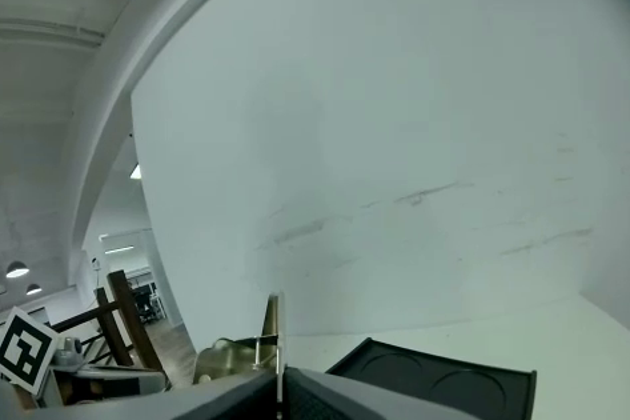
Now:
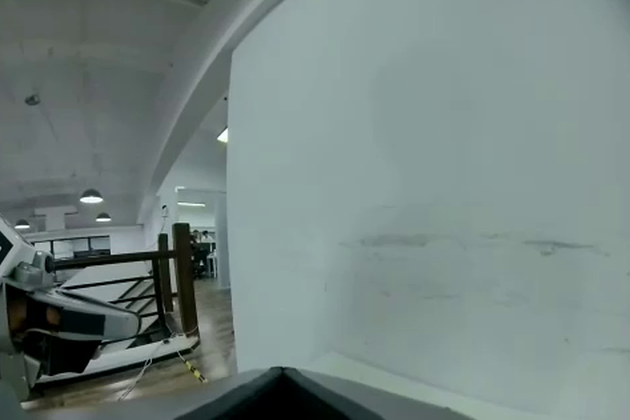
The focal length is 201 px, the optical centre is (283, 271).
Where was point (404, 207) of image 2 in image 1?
[297, 204]
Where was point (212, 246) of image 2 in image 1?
[152, 286]
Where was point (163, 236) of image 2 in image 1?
[100, 291]
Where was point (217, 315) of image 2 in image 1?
[178, 353]
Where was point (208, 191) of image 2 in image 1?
[133, 232]
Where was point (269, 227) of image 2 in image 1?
[199, 251]
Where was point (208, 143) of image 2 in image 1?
[122, 183]
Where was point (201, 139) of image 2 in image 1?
[115, 181]
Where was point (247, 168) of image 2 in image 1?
[165, 203]
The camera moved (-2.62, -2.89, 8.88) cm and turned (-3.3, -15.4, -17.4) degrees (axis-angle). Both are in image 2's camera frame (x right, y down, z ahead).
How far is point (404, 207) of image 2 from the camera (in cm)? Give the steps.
Same point in image 1: (297, 204)
Lens distortion: too large to triangulate
Depth ≈ 34.8 cm
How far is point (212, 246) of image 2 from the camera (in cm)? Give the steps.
Same point in image 1: (152, 286)
Lens distortion: too large to triangulate
Depth ≈ 511.7 cm
